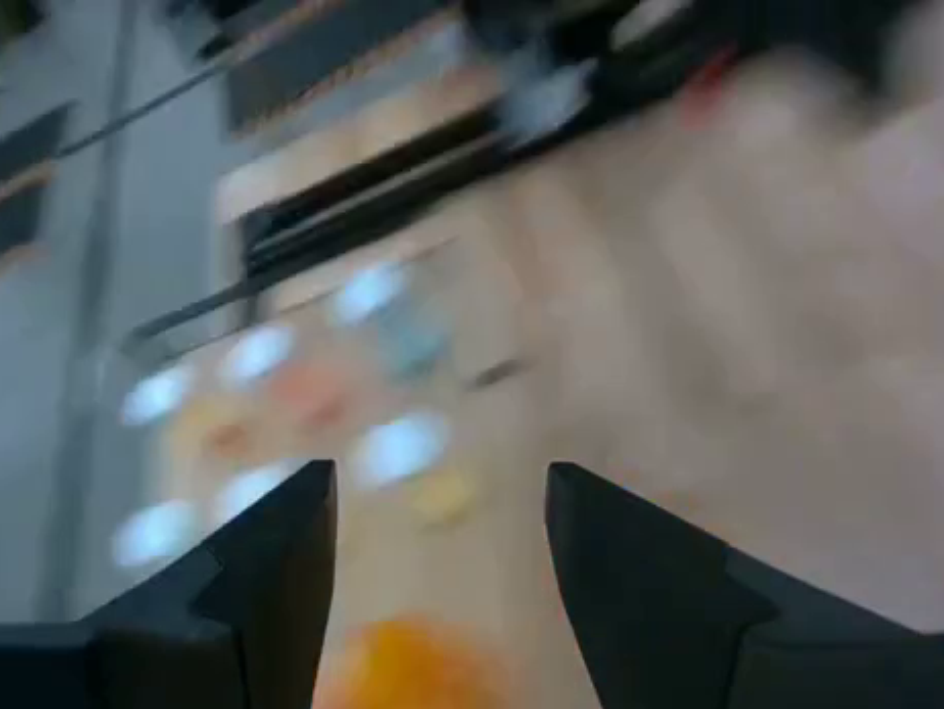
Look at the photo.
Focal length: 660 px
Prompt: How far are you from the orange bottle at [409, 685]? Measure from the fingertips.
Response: Close to 131 mm.

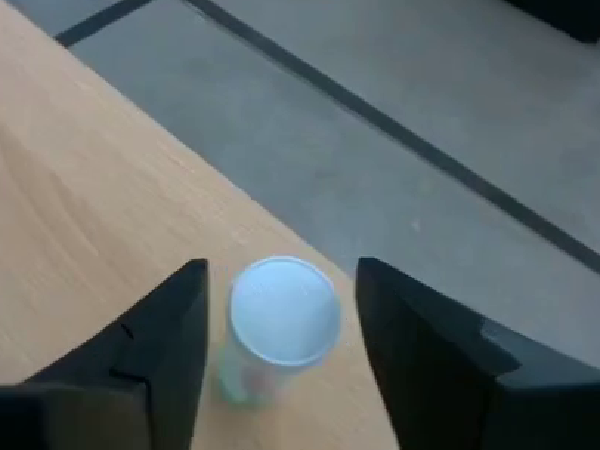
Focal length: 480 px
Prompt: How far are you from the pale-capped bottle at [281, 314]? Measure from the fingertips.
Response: Close to 7 mm.

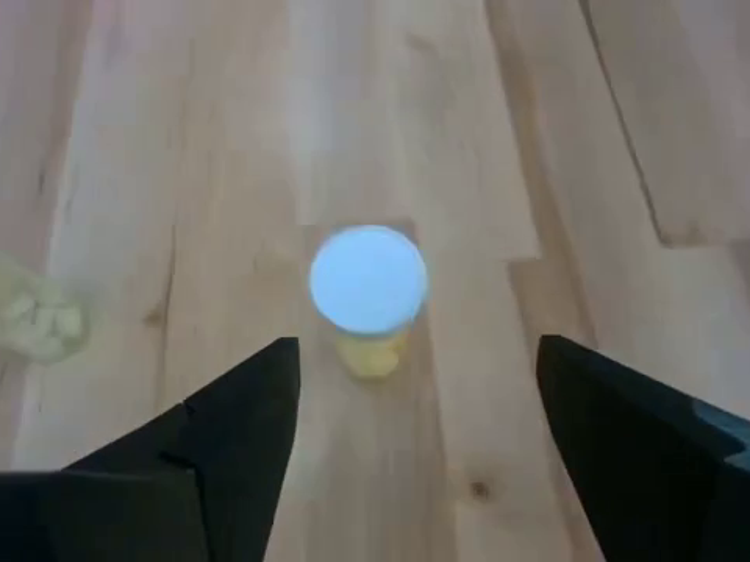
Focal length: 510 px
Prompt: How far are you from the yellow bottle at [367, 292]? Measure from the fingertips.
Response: Close to 21 mm.

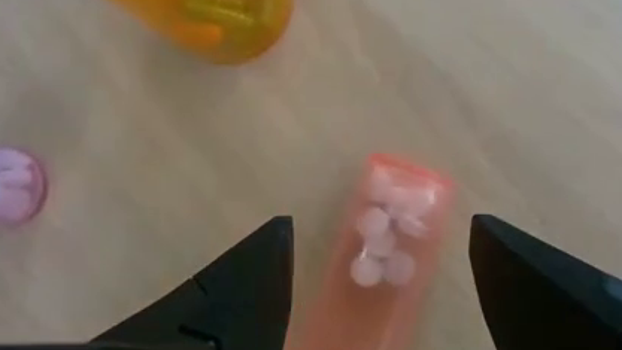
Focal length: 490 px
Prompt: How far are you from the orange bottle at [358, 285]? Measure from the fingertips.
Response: Close to 24 mm.

